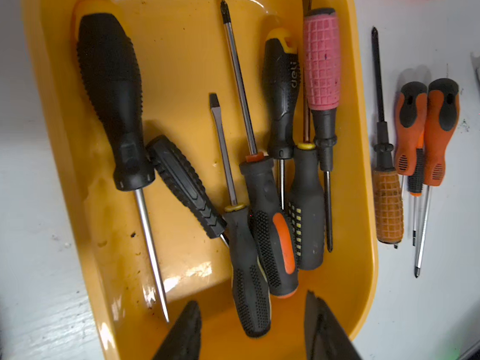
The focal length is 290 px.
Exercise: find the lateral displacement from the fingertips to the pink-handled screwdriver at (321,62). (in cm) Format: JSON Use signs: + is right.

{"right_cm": 4.0}

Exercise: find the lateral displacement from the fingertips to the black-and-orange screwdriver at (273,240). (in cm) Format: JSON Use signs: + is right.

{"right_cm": 1.3}

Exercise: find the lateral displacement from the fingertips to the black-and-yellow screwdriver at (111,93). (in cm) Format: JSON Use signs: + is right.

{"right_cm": -7.4}

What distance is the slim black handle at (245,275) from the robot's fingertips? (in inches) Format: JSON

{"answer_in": 3.8}

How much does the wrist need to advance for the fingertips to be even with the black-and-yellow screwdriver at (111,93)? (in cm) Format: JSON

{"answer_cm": 8.3}

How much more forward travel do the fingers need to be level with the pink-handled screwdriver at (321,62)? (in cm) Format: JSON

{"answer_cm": 11.0}

